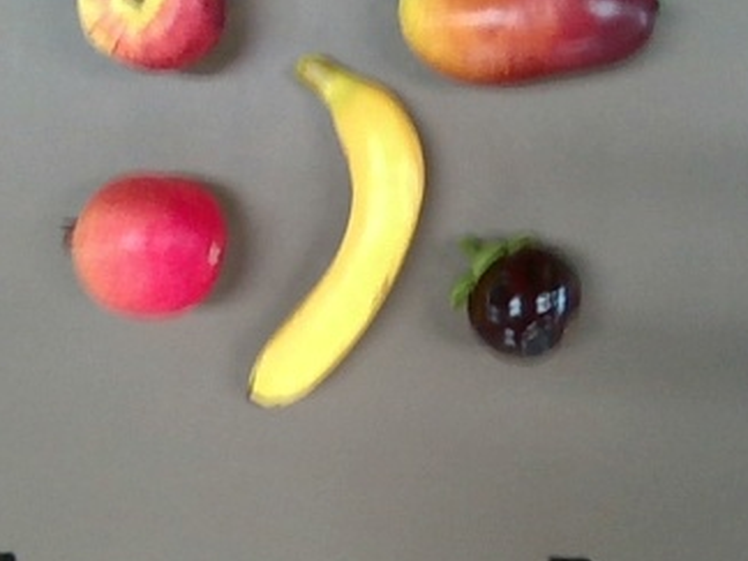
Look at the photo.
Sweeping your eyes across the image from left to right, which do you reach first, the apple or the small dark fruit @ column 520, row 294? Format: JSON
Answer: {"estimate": "the apple"}
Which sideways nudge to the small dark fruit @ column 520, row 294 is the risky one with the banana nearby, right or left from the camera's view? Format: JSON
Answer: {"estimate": "left"}
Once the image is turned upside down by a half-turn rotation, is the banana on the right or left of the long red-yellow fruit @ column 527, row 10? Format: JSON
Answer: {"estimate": "right"}
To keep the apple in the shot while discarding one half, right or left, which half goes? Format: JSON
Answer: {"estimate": "right"}
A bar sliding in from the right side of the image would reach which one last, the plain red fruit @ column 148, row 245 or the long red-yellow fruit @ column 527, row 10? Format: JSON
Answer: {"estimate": "the plain red fruit"}
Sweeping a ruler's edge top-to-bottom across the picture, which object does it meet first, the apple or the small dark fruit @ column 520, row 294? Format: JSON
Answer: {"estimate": "the apple"}
